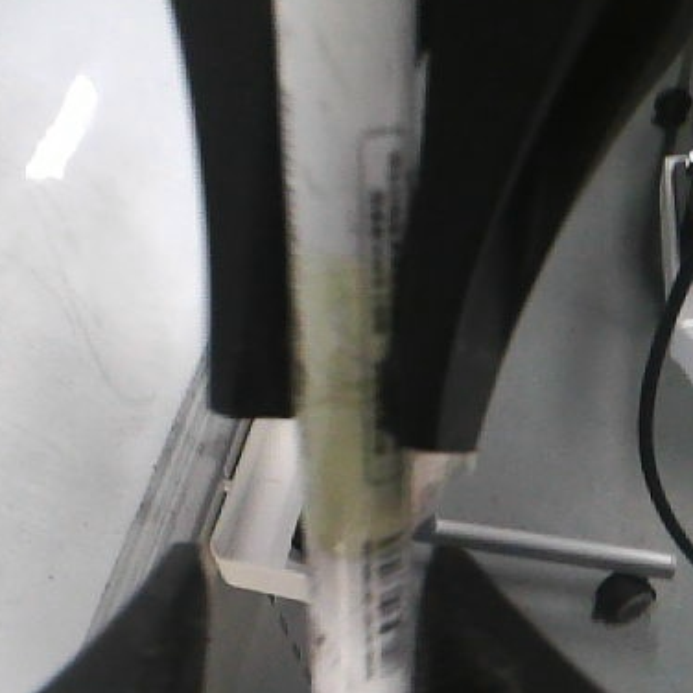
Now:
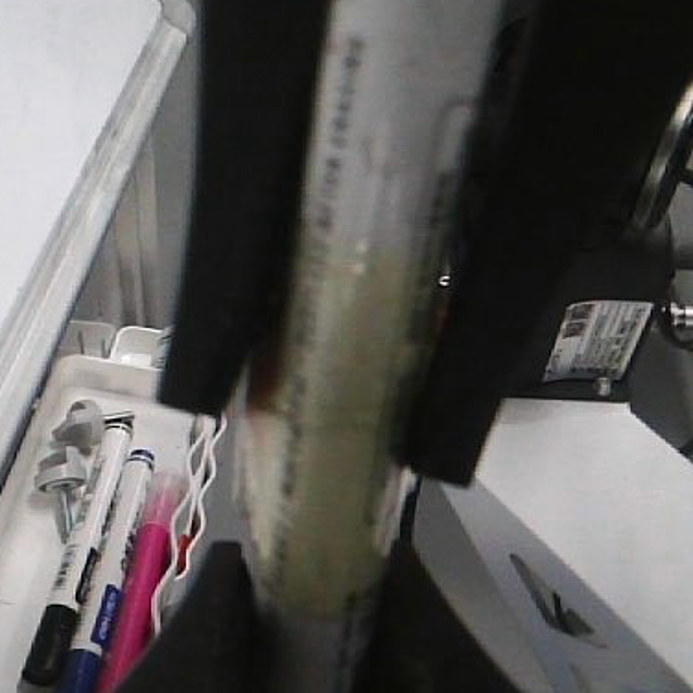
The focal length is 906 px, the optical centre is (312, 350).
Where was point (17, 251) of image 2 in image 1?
hidden
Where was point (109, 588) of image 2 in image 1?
hidden
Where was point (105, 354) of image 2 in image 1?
hidden
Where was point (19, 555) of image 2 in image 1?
[281, 441]
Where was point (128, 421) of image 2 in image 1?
hidden
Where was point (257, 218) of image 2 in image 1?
moved
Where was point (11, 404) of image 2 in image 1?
hidden
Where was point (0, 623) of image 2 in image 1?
[269, 499]
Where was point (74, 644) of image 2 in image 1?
hidden
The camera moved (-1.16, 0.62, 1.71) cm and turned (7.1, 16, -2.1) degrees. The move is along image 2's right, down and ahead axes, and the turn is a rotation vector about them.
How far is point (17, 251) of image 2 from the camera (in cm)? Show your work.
Match in image 1: hidden, so can't triangulate
Estimated depth ≈ 32.6 cm
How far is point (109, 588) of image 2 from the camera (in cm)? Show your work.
Match in image 1: hidden, so can't triangulate
Estimated depth ≈ 41.5 cm
